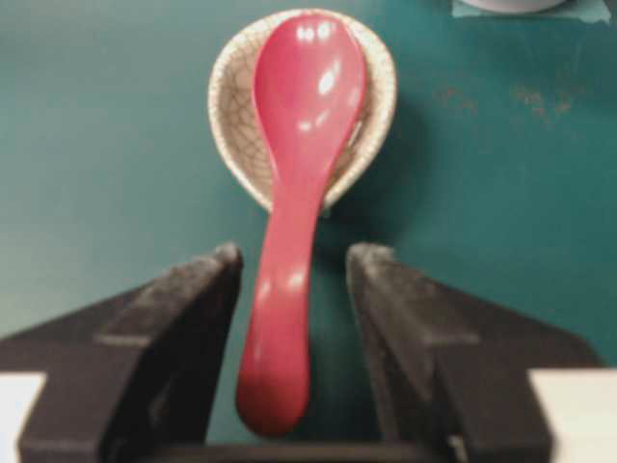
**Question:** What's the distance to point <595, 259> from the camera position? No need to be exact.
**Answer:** 0.20 m

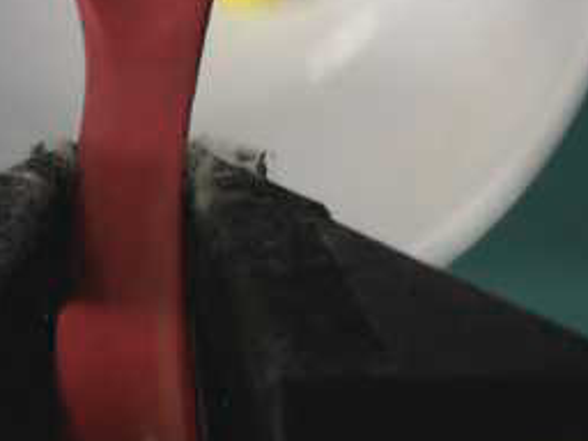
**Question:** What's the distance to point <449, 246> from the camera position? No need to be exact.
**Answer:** 0.23 m

